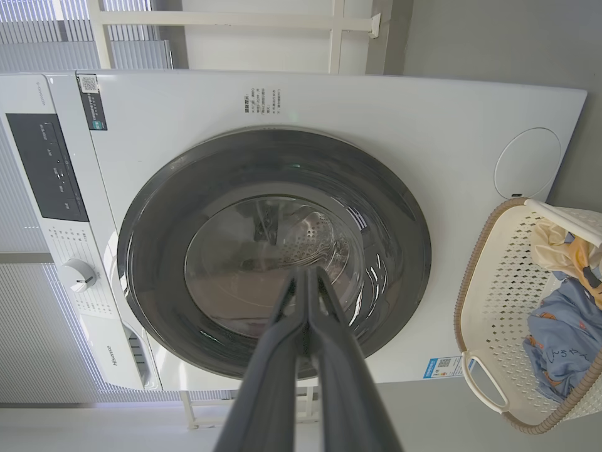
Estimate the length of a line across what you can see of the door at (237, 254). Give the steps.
True size ≈ 41.6 cm
Opposite edges: (125, 275), (424, 220)
Size in pixels = sqrt((424 - 125)^2 + (275 - 220)^2) = 304 px
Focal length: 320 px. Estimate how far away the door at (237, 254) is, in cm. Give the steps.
Depth = focal length * true size / size in pixels = 320 * 41.6 / 304 = 43.8 cm
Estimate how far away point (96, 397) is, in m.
1.707
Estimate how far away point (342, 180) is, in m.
0.382
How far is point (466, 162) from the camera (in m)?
0.426
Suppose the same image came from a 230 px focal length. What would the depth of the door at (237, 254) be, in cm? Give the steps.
Depth = focal length * true size / size in pixels = 230 * 41.6 / 304 = 31.5 cm
